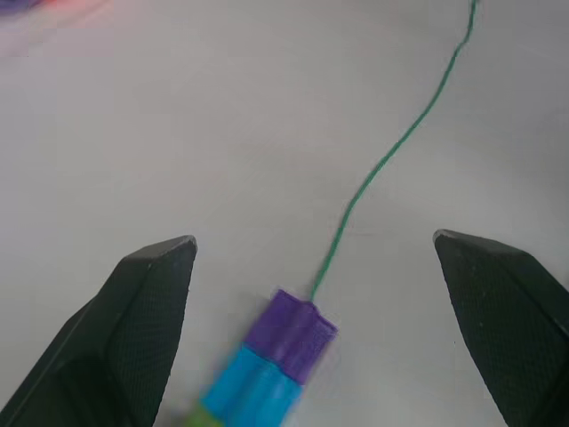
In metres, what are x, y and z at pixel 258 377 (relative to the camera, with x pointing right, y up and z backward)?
(-0.011, -0.069, -0.145)

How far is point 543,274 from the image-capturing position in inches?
2.76

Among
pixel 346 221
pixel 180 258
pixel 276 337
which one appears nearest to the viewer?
pixel 180 258

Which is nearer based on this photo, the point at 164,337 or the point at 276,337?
the point at 164,337

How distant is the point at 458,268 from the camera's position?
0.090 m

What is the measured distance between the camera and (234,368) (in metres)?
0.152

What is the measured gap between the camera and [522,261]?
0.073 metres

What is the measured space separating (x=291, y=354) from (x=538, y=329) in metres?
0.103

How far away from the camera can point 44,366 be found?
5.7cm

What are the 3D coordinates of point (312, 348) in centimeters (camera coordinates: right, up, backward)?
(1.2, -5.8, -15.0)

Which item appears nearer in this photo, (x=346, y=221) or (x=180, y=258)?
(x=180, y=258)

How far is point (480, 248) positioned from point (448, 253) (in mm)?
15

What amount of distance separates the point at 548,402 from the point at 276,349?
4.06 inches

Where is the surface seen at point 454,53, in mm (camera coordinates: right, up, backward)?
(154, 144, -314)

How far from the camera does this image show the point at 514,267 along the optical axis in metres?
0.072

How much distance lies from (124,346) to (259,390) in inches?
3.75

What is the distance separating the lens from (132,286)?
67 mm

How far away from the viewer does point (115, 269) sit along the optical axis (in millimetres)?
71

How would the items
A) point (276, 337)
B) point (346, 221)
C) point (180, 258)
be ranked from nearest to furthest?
point (180, 258), point (276, 337), point (346, 221)

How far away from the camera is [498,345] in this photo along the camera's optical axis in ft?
0.237

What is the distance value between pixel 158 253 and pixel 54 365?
0.028 metres

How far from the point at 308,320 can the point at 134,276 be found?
98 mm

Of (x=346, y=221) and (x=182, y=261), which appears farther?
(x=346, y=221)
